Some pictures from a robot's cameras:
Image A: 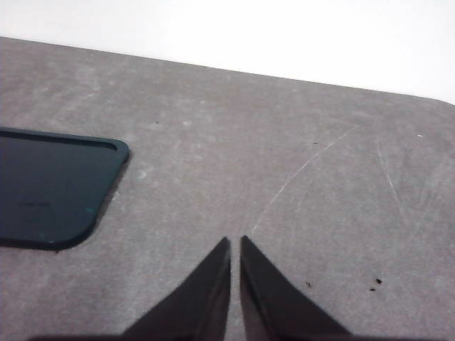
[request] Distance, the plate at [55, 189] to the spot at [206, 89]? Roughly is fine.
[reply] The distance from the plate at [55, 189] to the spot at [206, 89] is 14 inches.
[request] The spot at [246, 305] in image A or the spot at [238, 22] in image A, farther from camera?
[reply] Comparing how far the spot at [246, 305] in image A and the spot at [238, 22] in image A are from the camera, the farther is the spot at [238, 22] in image A.
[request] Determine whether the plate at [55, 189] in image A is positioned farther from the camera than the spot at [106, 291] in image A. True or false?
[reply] True.
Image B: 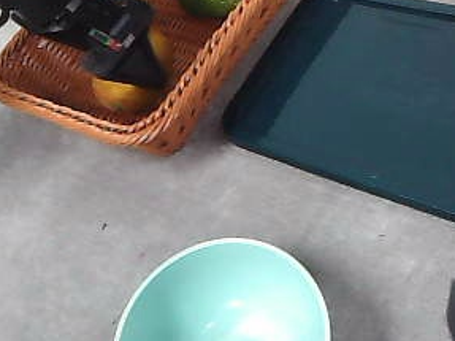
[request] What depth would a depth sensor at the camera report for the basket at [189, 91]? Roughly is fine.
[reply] The basket at [189, 91] is at a depth of 19 inches.
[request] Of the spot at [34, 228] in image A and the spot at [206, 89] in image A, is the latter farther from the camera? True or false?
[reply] True.
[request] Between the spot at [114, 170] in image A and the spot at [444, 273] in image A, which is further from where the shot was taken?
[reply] Comparing the spot at [114, 170] in image A and the spot at [444, 273] in image A, the more distant object is the spot at [114, 170] in image A.
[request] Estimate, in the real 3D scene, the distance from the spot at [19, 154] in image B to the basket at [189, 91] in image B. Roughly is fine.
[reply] The Euclidean distance from the spot at [19, 154] in image B to the basket at [189, 91] in image B measures 7 inches.
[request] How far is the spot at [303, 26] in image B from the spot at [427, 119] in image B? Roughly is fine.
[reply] The Euclidean distance from the spot at [303, 26] in image B to the spot at [427, 119] in image B measures 5 inches.
